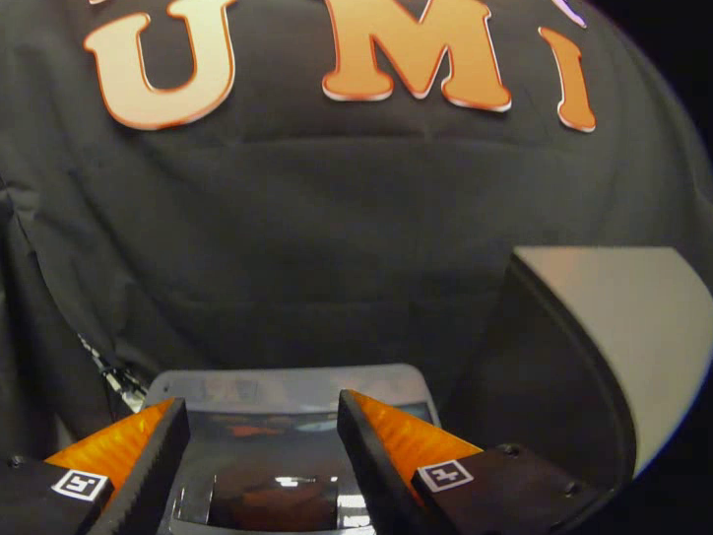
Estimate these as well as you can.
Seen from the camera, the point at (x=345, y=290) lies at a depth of 28.5 inches.
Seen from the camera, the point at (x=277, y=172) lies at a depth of 21.9 inches.
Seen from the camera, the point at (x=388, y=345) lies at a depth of 33.0 inches.
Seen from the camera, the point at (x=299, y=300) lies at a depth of 28.7 inches.
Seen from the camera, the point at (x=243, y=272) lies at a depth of 26.5 inches.
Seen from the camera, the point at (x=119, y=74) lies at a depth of 14.4 inches.
